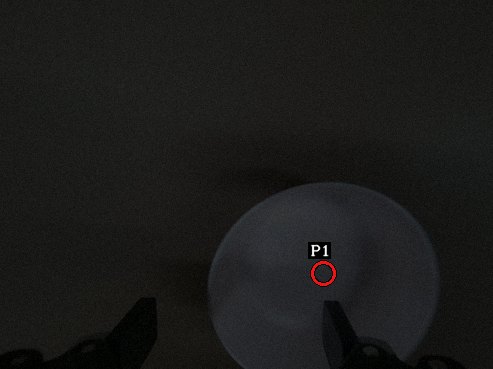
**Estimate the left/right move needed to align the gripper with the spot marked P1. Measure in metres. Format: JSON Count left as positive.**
{"left_m": -0.051}

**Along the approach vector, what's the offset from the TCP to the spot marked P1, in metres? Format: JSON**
{"result_m": 0.040}

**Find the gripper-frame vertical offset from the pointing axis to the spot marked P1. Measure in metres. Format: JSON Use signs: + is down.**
{"down_m": -0.013}

